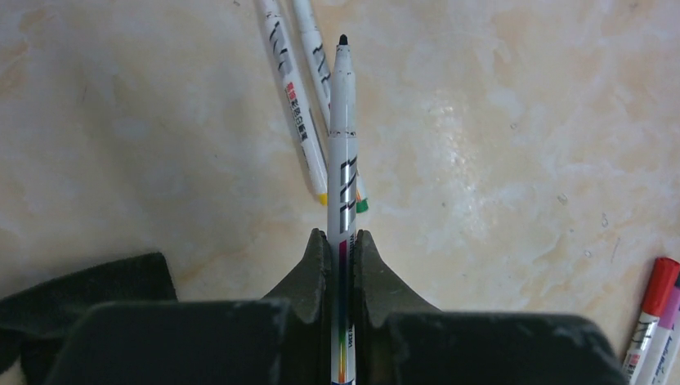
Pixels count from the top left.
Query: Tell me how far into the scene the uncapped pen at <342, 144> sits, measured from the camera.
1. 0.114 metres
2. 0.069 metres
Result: 1
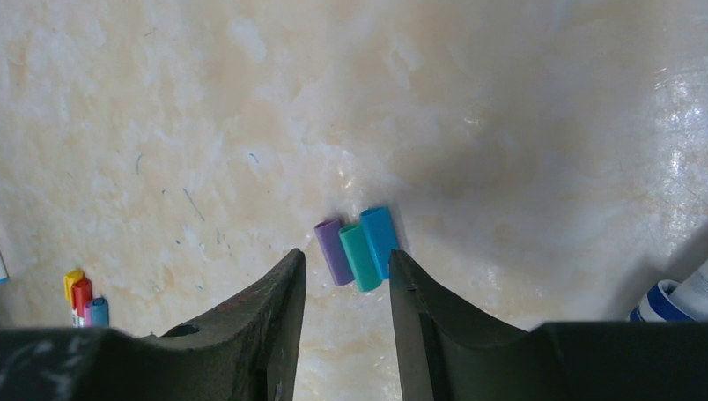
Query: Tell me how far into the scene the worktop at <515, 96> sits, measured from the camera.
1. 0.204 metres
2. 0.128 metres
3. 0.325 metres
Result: 2
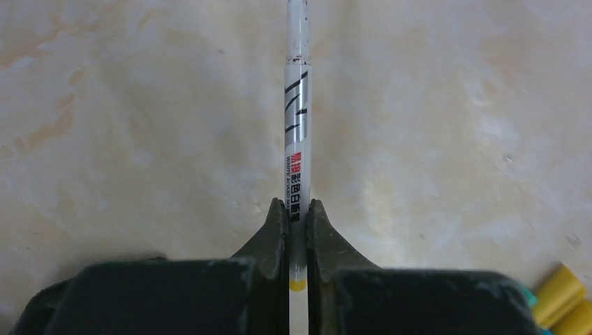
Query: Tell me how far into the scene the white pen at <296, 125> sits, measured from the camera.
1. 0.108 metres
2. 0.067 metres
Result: 1
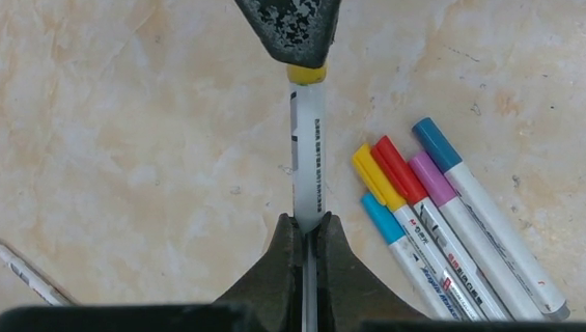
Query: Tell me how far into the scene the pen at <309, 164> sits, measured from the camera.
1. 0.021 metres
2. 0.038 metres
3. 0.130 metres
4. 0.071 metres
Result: 3
